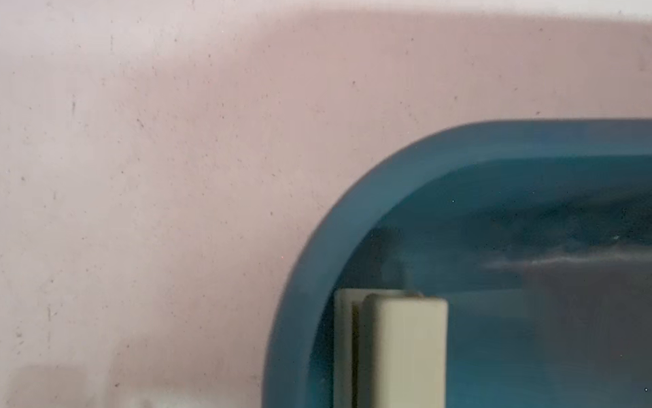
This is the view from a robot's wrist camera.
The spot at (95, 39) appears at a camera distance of 14 centimetres.
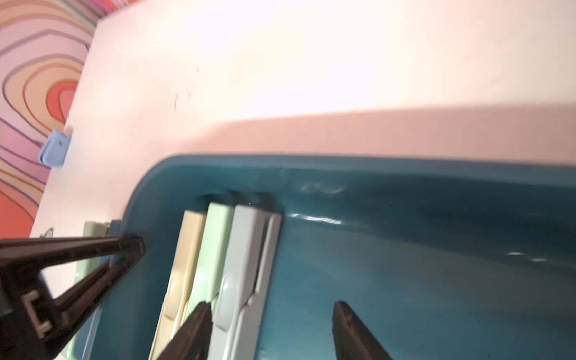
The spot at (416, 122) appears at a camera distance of 18 centimetres.
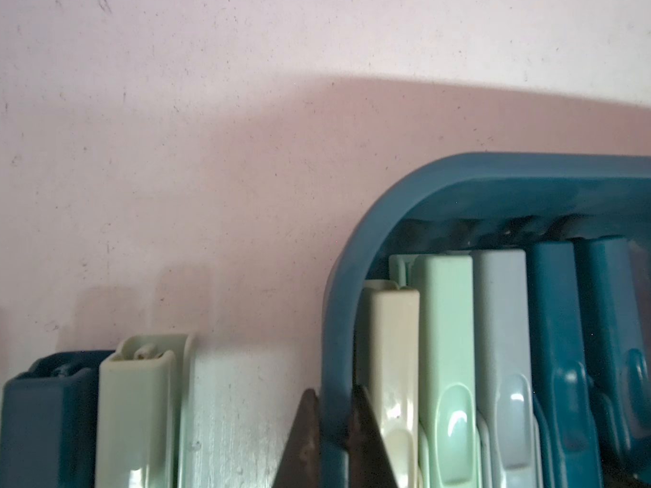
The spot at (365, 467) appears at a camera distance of 7 centimetres.
